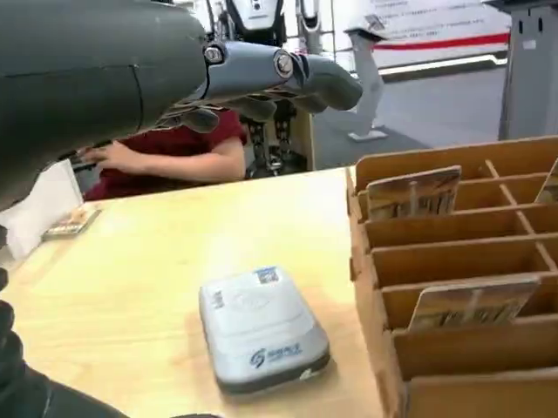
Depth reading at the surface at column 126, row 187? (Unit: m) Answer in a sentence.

The surface at column 126, row 187 has a depth from the camera of 0.963 m.

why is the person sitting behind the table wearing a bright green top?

their top is actually dark red, not green.

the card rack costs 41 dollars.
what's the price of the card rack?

the card rack costs 41 dollars.

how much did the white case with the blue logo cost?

can't tell from the photo

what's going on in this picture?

a robot hand reaches over a light wooden table that has a white case with a blue logo and a brown divided rack holding a few cards, with a person in a dark red top sitting behind it.

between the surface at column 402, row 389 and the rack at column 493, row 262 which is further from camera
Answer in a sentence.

Comparing how far the surface at column 402, row 389 and the rack at column 493, row 262 are from the camera, the farther is the rack at column 493, row 262.

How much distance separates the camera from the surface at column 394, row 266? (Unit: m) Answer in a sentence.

From where the picture was taken, the surface at column 394, row 266 is about 0.240 m away.

